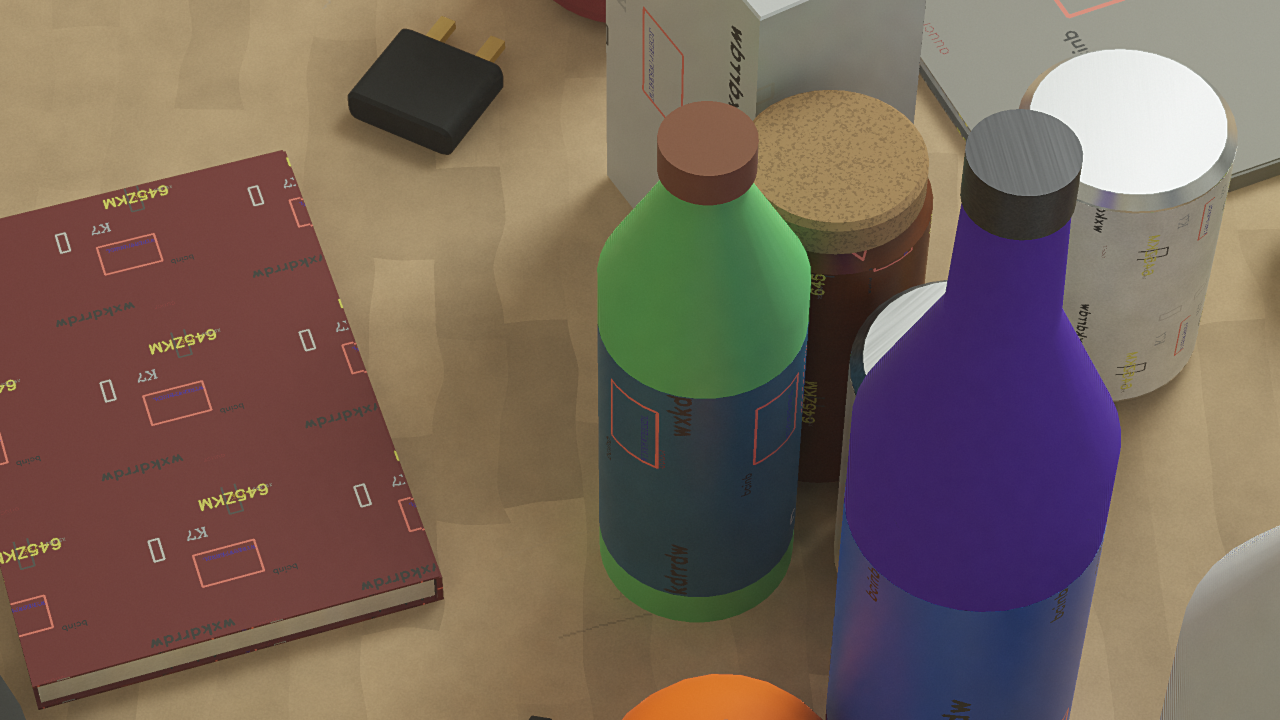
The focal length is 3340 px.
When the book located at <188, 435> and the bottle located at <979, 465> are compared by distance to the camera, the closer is the bottle.
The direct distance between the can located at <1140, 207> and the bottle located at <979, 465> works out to 21.9 centimeters.
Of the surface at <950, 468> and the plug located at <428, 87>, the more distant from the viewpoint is the plug located at <428, 87>.
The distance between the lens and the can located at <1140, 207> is 109.7 centimeters.
